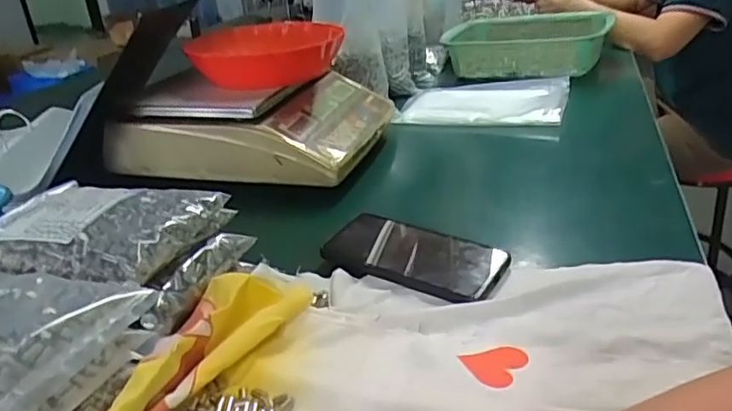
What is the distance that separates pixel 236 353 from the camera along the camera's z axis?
0.412 m

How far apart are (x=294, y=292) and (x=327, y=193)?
0.236 meters

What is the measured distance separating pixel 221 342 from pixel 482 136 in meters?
0.547

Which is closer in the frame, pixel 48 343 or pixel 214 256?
pixel 48 343

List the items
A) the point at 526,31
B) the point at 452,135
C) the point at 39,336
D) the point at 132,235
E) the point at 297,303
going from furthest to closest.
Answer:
1. the point at 526,31
2. the point at 452,135
3. the point at 297,303
4. the point at 132,235
5. the point at 39,336

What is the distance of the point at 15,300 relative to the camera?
1.135ft

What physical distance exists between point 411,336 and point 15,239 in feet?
0.984

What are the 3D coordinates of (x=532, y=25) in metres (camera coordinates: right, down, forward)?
(0.333, -0.361, 1.167)

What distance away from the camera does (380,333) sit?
0.445 m

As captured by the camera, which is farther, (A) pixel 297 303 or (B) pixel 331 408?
(A) pixel 297 303

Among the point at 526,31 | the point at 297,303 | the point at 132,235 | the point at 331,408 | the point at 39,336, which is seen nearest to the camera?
the point at 39,336

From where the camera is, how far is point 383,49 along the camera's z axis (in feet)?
3.236

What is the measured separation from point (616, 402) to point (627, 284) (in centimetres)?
13.4

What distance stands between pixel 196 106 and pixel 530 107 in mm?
469

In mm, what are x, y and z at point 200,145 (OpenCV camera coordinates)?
(-197, -71, 692)

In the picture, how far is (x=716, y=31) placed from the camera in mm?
1163

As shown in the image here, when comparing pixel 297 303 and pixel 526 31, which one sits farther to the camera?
pixel 526 31

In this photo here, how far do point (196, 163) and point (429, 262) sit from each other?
0.338m

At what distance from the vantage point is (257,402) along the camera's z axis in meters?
0.393

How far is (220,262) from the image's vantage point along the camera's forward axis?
48.3cm

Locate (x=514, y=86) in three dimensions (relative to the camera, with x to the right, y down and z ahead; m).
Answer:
(0.248, -0.198, 0.974)

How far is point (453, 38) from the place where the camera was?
1107 millimetres

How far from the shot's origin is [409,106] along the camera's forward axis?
963 millimetres
